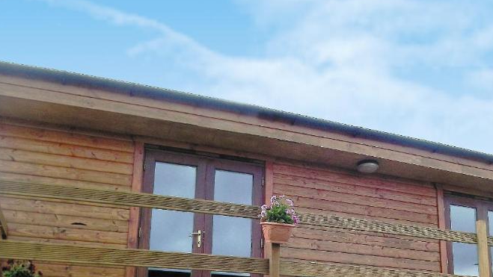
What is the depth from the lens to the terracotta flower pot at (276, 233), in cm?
708.2
